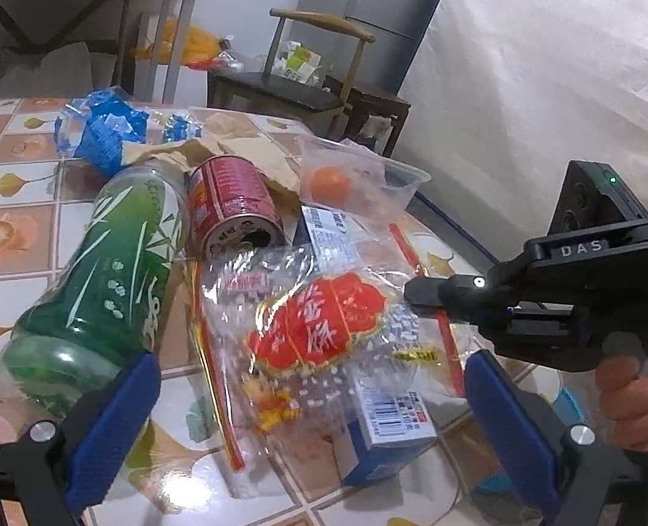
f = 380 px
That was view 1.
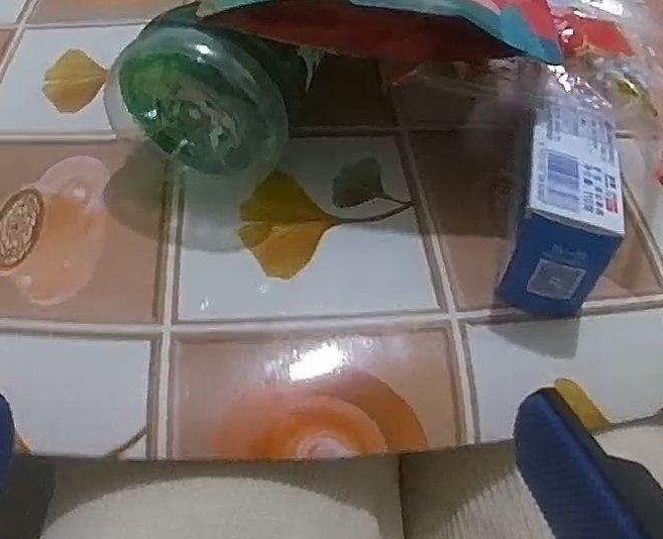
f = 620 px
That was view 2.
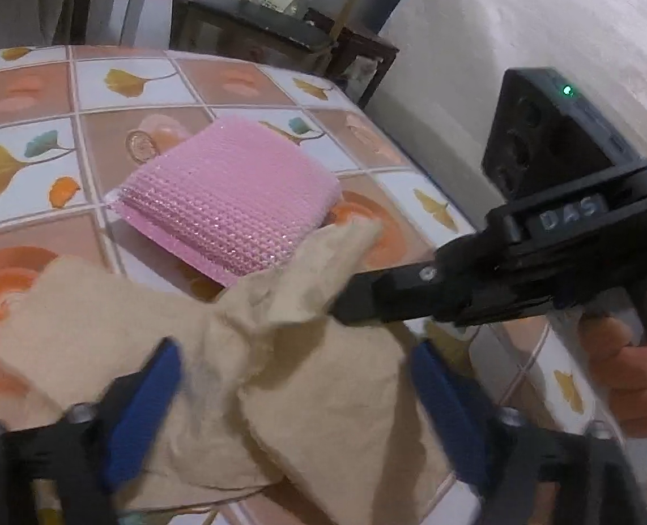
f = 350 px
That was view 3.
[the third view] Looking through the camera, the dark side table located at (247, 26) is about 75.7 cm away.
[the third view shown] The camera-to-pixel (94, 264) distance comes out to 12.2 cm.
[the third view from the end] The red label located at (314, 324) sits 17.9 cm from the camera.
